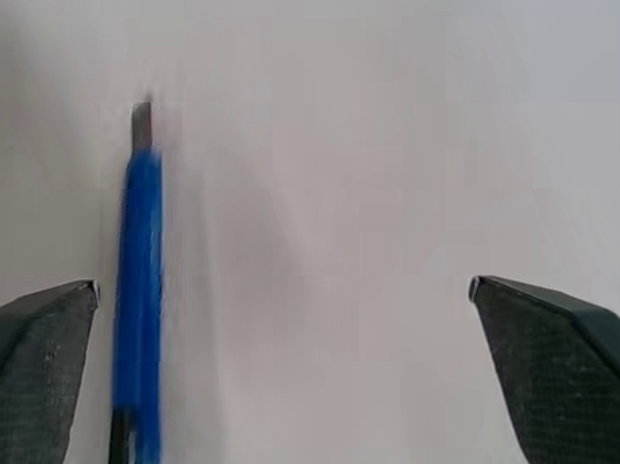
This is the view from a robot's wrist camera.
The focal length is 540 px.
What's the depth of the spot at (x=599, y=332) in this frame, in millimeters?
73

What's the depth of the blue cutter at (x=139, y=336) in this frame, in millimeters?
159

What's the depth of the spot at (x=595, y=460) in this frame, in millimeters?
70

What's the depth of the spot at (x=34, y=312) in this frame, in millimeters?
74

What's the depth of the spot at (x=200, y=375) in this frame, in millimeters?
160

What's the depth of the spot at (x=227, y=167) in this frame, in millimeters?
195

